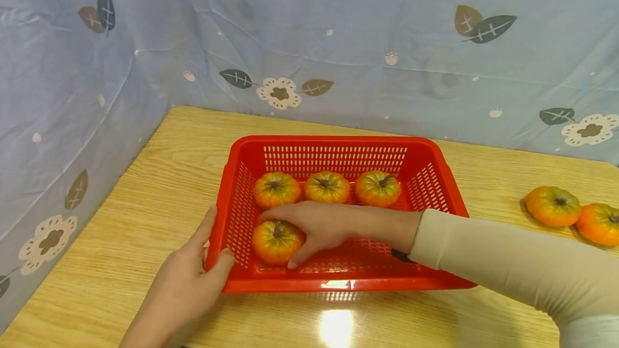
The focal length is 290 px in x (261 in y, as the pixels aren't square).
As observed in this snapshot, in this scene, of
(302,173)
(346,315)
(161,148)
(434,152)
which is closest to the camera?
(346,315)

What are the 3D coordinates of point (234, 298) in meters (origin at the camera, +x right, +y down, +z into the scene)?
(-0.108, 0.200, 0.428)

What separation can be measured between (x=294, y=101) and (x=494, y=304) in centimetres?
52.7

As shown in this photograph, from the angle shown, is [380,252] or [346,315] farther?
[380,252]

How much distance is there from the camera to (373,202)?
0.474 m

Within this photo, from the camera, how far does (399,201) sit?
0.519m

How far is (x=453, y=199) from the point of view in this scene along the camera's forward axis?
1.349ft

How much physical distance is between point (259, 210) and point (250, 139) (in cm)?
13.3

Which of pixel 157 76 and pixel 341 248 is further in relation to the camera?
pixel 157 76

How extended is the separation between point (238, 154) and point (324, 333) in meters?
0.312

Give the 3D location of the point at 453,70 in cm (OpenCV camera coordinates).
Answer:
(25.3, -20.2, 48.7)

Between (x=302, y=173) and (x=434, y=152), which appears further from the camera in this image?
(x=302, y=173)

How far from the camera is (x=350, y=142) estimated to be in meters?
0.500

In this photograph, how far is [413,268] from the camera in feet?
1.500

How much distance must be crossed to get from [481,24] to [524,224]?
1.267 ft

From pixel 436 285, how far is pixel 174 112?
65.1cm

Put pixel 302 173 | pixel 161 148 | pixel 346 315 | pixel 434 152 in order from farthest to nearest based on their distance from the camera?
pixel 161 148
pixel 302 173
pixel 434 152
pixel 346 315

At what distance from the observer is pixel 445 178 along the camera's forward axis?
435mm

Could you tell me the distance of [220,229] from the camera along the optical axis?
382 millimetres

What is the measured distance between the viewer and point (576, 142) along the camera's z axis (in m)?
0.570

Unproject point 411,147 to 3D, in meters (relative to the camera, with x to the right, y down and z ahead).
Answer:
(0.178, -0.051, 0.490)

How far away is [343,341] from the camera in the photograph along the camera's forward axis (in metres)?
0.397

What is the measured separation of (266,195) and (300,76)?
266 millimetres
